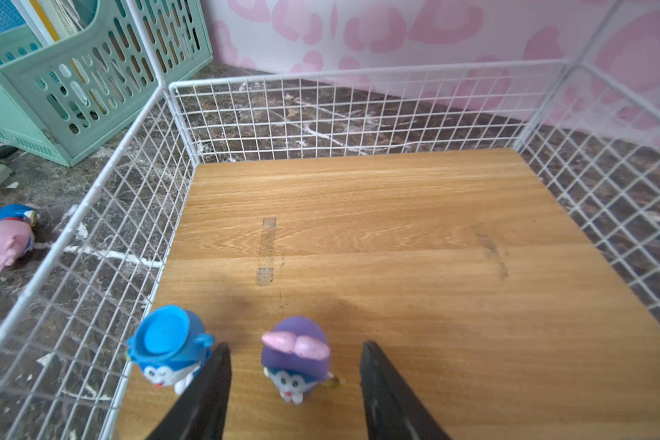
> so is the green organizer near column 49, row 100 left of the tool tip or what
Yep.
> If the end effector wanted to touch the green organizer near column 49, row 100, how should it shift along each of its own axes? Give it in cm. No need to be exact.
23 to the left / 7 up / 19 forward
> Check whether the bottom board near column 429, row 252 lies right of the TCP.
Yep.
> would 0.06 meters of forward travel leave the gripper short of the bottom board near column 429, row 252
Yep.
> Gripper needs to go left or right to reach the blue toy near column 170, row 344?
left
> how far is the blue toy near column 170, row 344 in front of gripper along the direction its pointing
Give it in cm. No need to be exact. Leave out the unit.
1
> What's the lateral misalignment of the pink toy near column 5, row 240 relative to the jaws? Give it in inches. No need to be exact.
8 to the left
